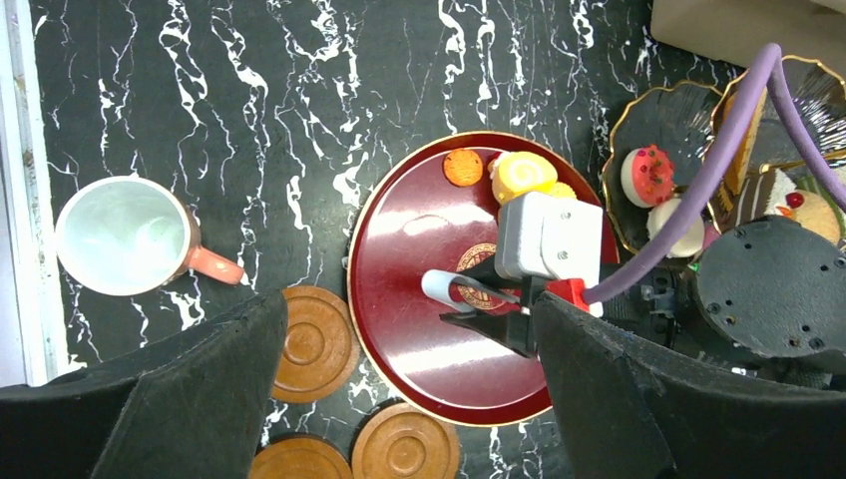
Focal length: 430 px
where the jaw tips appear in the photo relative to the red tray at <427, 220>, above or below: below
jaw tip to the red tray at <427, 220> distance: 11.9 inches
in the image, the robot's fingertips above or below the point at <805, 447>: above
